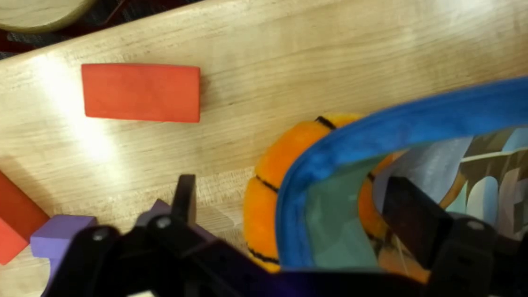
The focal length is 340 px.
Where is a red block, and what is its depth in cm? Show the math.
Pixel: (131, 91)
Endpoints: (83, 90), (199, 94)
Apparent size = √((199 - 83)² + (94 - 90)²) = 116 px
True size ≈ 7.8 cm
Depth = focal length × true size / apparent size = 340 × 7.8 / 116 = 22.9 cm
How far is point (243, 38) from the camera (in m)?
0.248
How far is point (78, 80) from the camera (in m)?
0.266
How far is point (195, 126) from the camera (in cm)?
27.1
